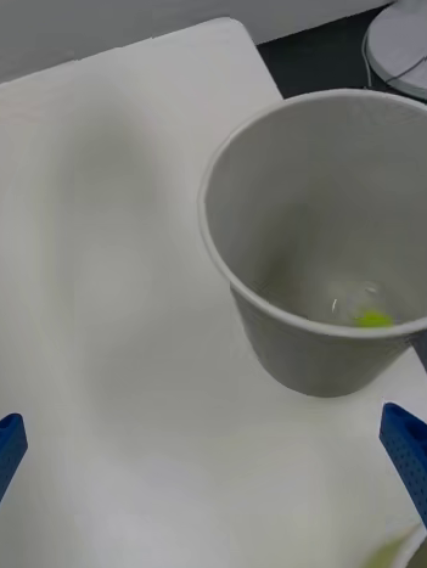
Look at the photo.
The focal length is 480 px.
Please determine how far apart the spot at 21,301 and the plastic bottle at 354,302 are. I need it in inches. About 15.7 inches
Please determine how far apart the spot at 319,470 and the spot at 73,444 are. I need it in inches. About 9.9 inches
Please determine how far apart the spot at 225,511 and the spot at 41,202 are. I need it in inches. About 18.3 inches
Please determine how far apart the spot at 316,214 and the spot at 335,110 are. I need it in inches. About 4.7 inches
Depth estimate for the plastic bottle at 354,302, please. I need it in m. About 0.533 meters
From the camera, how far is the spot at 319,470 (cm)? About 46.0 centimeters
